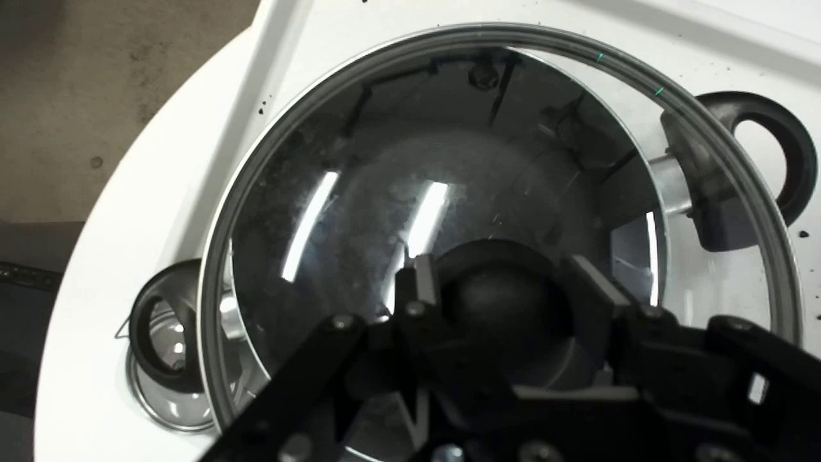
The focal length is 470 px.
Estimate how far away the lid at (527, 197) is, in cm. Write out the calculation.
Actual size ≈ 23.5 cm
Edge pixels: (208, 246), (751, 164)
Size in the image = √((751 − 208)² + (246 − 164)²) = 549 px
Depth = focal length × actual size ÷ size in the image = 470 × 23.5 ÷ 549 = 20.1 cm
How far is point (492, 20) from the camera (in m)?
0.358
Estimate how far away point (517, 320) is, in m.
0.152
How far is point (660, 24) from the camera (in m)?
0.331
